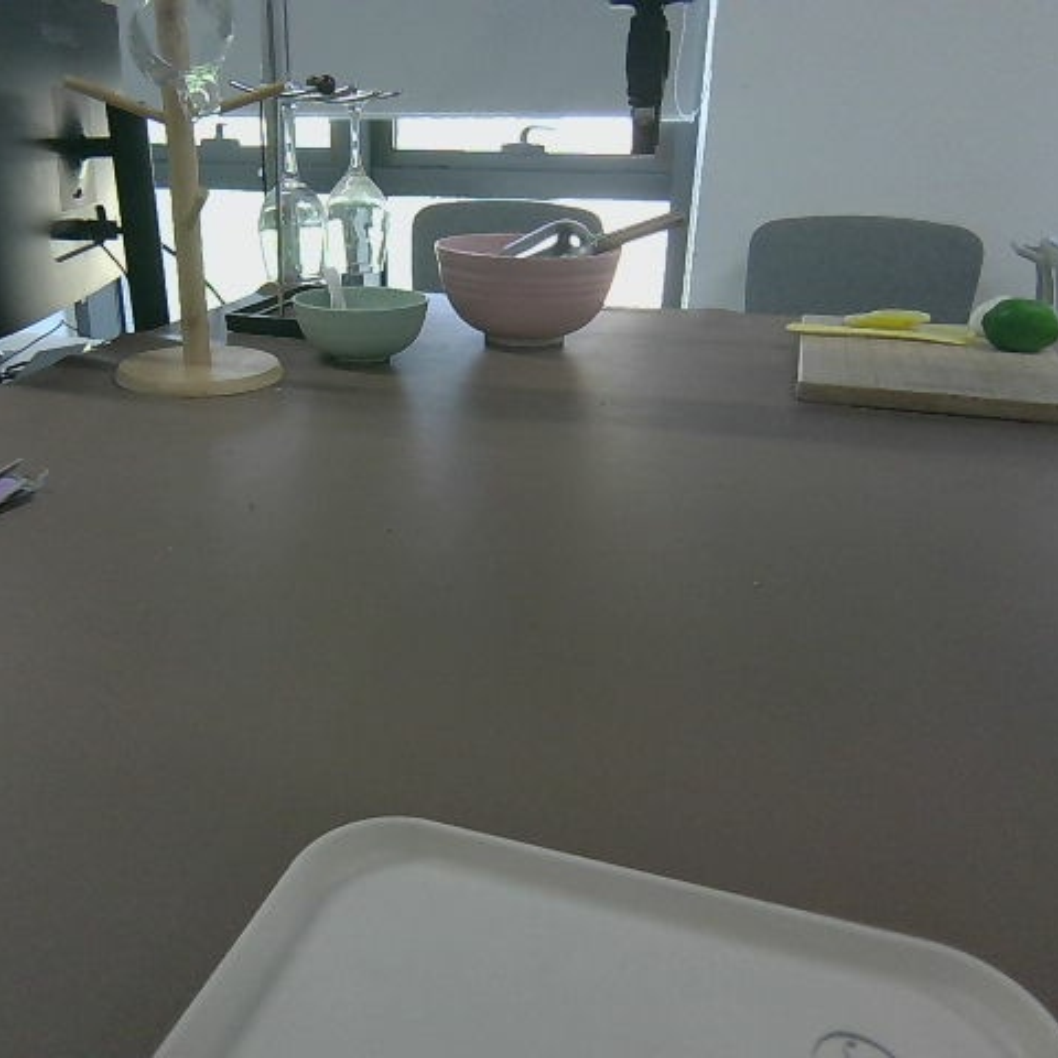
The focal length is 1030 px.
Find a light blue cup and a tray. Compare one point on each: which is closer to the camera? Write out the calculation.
Light blue cup: at (380, 320), depth ~ 95.6 cm
Tray: at (415, 937), depth ~ 30.7 cm
Depths: 30.7 < 95.6
Answer: tray
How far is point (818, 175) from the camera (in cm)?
214.0
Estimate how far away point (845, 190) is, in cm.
213.2
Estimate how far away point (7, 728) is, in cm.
41.2
